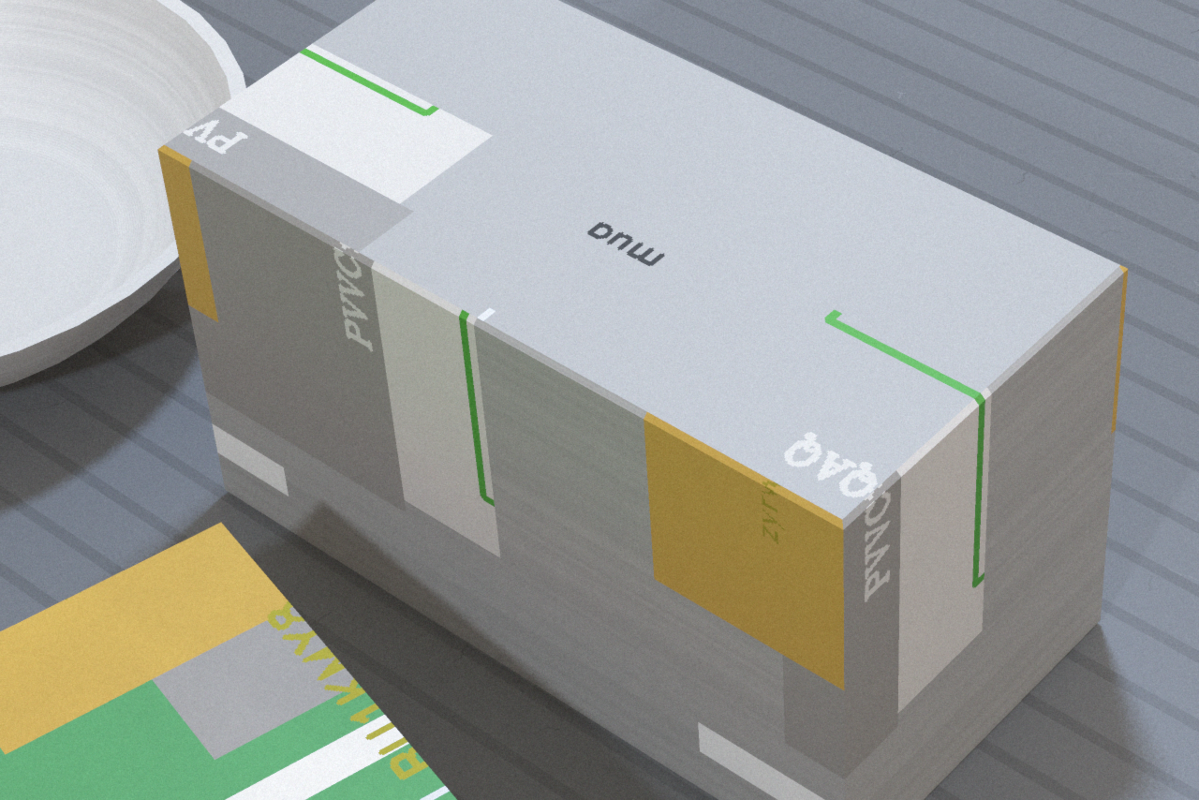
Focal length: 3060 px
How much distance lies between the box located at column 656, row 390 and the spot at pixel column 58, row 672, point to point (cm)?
about 9.7 cm
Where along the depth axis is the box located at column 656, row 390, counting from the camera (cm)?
about 41.8 cm
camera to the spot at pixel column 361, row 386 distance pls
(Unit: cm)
about 46.3 cm
